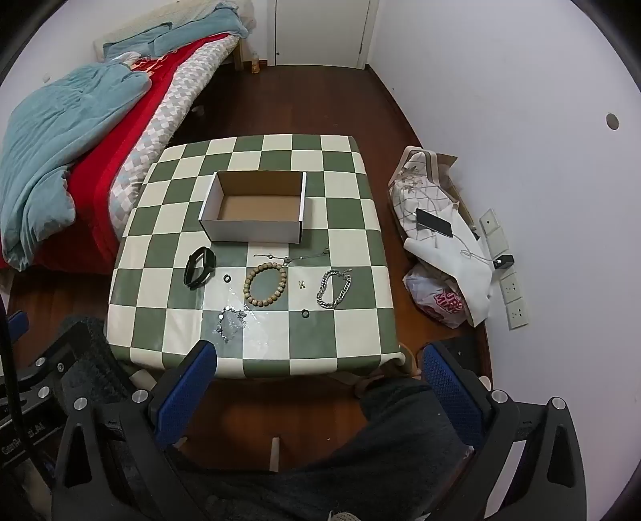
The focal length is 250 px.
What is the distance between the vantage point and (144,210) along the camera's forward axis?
1.543 ft

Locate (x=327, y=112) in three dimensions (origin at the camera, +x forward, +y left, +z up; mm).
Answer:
(1394, -57, 1064)

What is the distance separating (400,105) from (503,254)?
127.4cm

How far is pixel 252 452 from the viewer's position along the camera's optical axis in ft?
2.141

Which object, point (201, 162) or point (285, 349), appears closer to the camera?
point (285, 349)

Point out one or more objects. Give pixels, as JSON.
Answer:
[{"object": "chain bracelet", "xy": [230, 321]}]

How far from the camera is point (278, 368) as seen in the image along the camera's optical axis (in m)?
0.374

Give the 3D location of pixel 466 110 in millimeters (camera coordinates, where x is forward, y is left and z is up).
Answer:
(754, -640, 698)

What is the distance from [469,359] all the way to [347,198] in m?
0.798

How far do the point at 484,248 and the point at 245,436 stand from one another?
1105 millimetres

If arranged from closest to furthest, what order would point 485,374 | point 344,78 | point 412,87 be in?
point 485,374 → point 412,87 → point 344,78

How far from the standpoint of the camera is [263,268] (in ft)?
1.426

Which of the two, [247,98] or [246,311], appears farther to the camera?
[247,98]

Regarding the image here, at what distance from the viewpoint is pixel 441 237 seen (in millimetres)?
796

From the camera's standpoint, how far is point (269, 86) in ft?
4.990

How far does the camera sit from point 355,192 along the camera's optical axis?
528 mm

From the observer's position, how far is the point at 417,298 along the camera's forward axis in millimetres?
850

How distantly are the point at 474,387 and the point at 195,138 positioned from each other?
5.383ft
